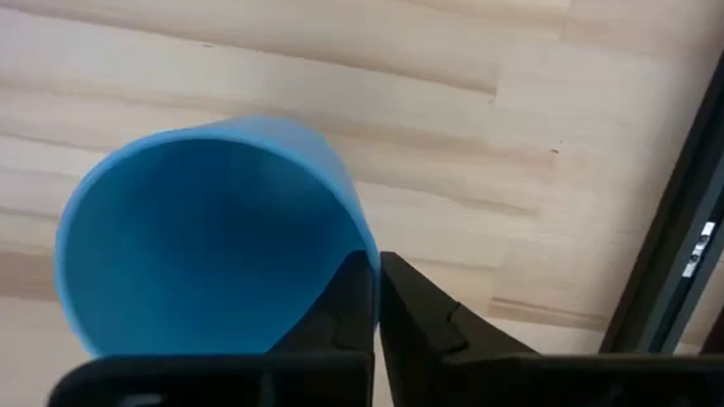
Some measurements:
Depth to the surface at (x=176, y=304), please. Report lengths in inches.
5.2 in
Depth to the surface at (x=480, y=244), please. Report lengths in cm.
21.7 cm
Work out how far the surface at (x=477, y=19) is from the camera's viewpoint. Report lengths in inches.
7.3 in
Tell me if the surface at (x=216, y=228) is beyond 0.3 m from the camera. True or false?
false
